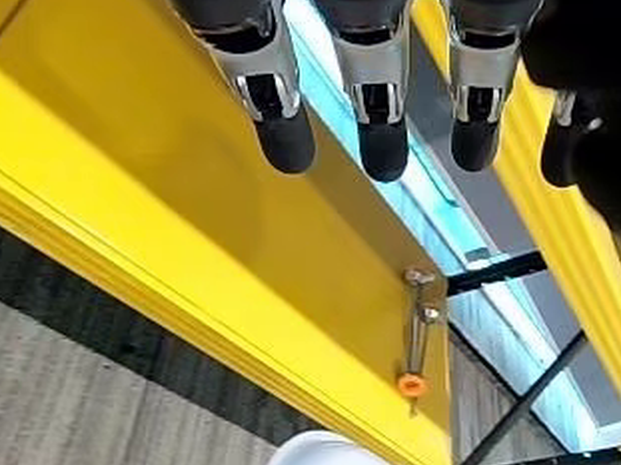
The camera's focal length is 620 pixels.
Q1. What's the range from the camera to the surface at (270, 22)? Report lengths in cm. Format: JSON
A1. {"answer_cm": 13.8}

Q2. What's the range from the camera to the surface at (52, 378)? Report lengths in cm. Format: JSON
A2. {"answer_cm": 68.1}

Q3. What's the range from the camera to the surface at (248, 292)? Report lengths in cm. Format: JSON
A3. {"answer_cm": 67.5}

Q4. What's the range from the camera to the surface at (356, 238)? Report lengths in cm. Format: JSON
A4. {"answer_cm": 90.7}

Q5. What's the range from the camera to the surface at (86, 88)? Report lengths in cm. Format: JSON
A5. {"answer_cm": 60.6}

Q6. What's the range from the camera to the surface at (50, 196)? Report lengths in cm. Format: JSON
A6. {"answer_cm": 53.4}

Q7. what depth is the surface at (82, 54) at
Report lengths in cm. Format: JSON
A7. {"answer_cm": 61.7}

